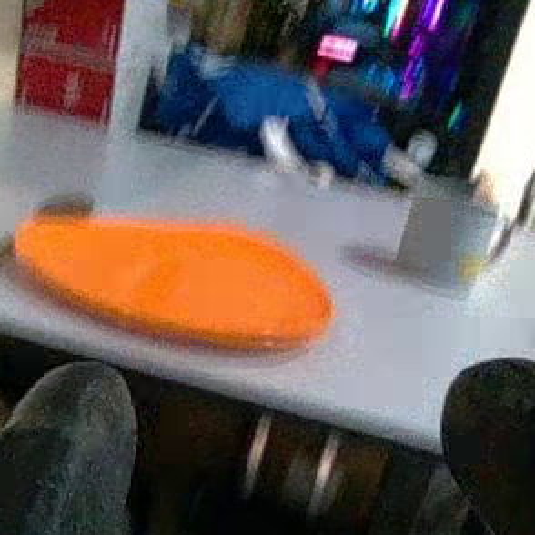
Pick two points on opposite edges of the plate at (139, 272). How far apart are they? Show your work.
Actual size ≈ 22.1 cm
Edge pixels: (11, 250), (334, 306)
Size in the image = √((334 - 11)² + (306 - 250)²) = 328 px
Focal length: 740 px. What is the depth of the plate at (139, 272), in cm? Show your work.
Distance from the camera = focal length · actual size / size in the image = 740 · 22.1 / 328 = 49.9 cm
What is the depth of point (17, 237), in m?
0.505
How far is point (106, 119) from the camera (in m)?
1.072
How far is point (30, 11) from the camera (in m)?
1.045
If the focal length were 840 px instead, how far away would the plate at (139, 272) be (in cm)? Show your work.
Distance from the camera = focal length · actual size / size in the image = 840 · 22.1 / 328 = 56.6 cm
